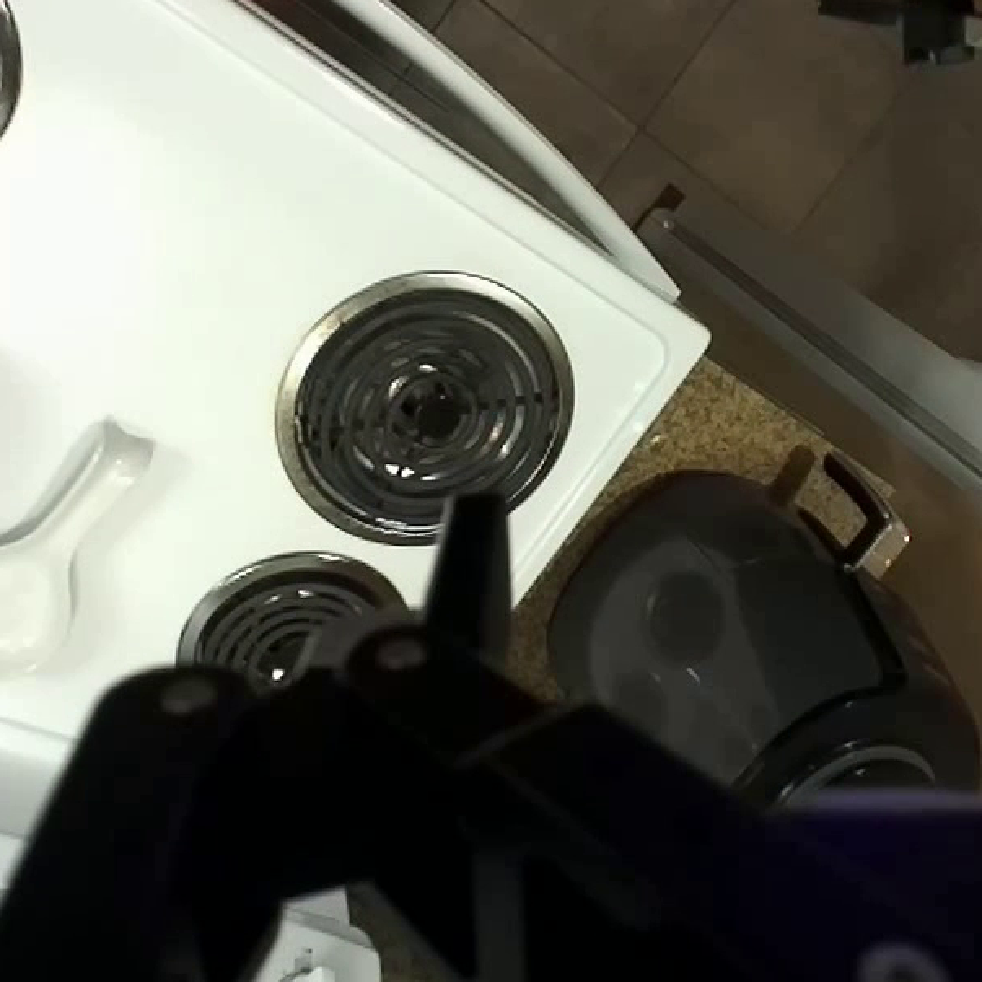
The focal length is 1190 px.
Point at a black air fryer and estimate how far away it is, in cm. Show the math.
Pixel: (735, 634)
Edge pixels: (552, 664), (915, 620)
Apparent span = √((915 - 552)² + (664 - 620)²) = 366 px
Real span ≈ 32.5 cm
Distance from the camera = focal length × real span / apparent span = 1190 × 32.5 / 366 = 105.7 cm
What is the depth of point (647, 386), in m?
1.033
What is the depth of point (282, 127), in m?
0.835
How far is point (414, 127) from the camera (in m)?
0.872
